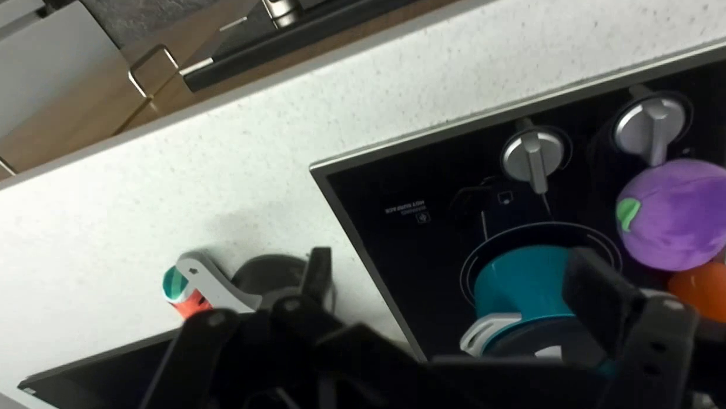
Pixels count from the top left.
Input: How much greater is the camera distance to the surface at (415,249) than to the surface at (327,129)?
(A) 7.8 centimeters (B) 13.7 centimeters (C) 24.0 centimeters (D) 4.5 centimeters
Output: (A)
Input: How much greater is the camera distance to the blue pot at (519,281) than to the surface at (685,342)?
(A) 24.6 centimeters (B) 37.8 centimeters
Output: (A)
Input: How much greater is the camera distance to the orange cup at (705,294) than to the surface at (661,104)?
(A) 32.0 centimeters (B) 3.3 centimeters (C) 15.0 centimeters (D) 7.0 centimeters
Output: (D)
